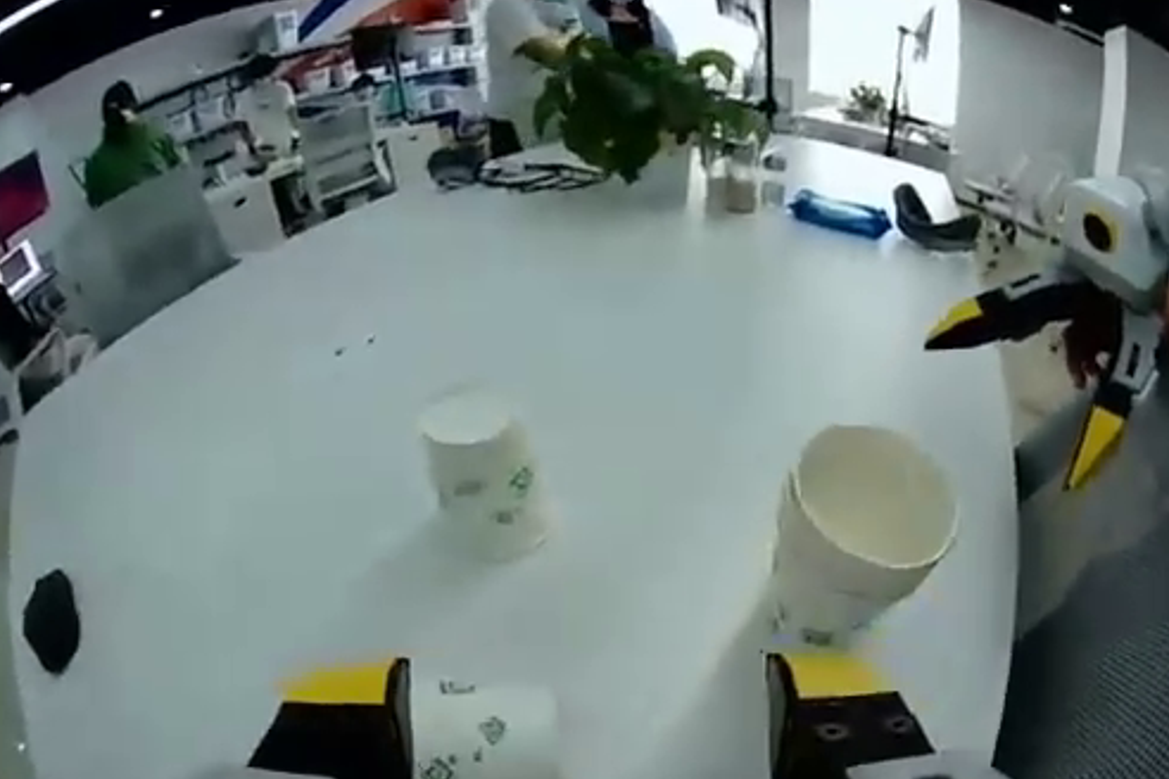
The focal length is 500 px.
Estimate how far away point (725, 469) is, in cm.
32.9
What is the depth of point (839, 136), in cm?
275.5
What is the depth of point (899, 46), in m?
1.858
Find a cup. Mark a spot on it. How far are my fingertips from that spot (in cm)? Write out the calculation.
Where the fingertips would meet: pixel (575, 617), depth ~ 12.4 cm
Cup: pixel (485, 473), depth ~ 24.6 cm
Forward = object depth - fingertip depth = 24.6 - 12.4 = 12.2 cm
Right of the fingertips ~ -4.7 cm
Down from the fingertips ~ -2.5 cm
Distance = sqrt(forward**2 + right**2 + down**2) = sqrt(12.2**2 + (-4.7)**2 + (-2.5)**2) = 13.3 cm
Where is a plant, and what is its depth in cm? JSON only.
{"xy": [623, 105], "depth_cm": 63.9}
